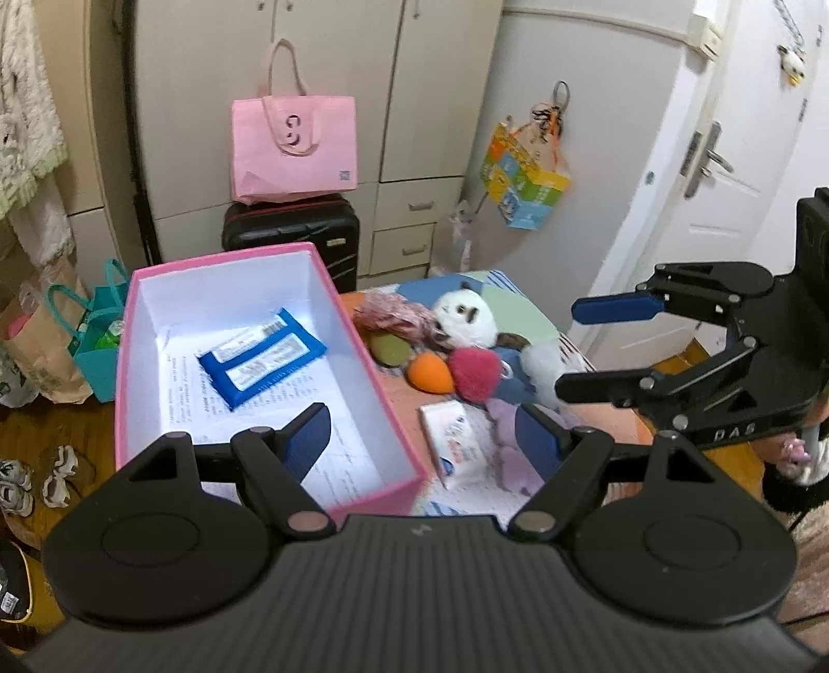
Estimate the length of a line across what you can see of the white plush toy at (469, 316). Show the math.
True size ≈ 7.0 cm
Edge pixels: (434, 316), (493, 316)
Size in the image = 493 - 434 = 59 px
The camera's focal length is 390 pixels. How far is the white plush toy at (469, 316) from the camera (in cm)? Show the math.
Distance from the camera = focal length · true size / size in the image = 390 · 7.0 / 59 = 46.3 cm
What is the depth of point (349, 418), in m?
0.38
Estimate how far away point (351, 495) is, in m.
0.31
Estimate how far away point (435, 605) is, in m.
0.04
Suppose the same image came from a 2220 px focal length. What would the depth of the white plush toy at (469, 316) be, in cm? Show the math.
Distance from the camera = focal length · true size / size in the image = 2220 · 7.0 / 59 = 263.4 cm
